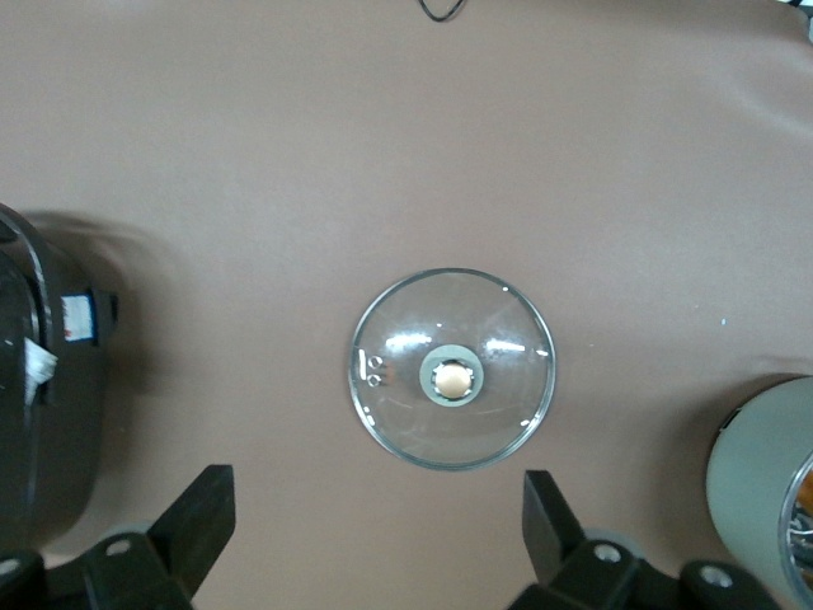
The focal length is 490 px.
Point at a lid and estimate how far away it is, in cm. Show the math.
Pixel: (454, 367)
Edges: (349, 369), (554, 369)
Span in pixels = 554 - 349 = 205 px
Actual span: about 24.1 cm
Depth = focal length * actual span / span in pixels = 490 * 24.1 / 205 = 57.6 cm
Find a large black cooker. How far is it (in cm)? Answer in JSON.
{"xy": [45, 420], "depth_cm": 45.9}
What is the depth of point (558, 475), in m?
0.587
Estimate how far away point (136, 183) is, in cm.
58.0
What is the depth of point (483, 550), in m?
0.594
